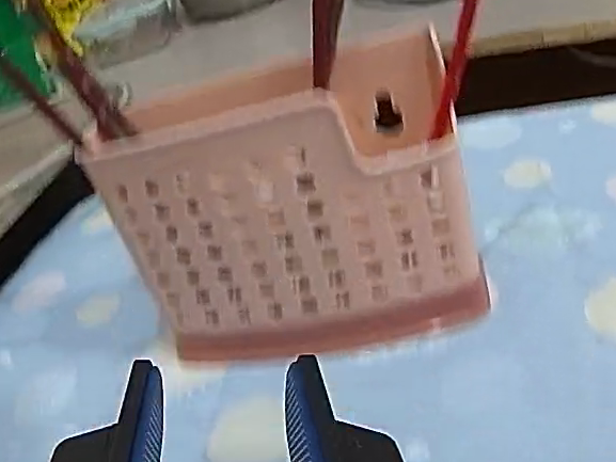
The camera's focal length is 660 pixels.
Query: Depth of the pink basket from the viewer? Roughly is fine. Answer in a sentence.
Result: Judging by eye, the pink basket is 320 millimeters from the camera.
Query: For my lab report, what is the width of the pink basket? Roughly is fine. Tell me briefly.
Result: The width of the pink basket is 176 millimeters.
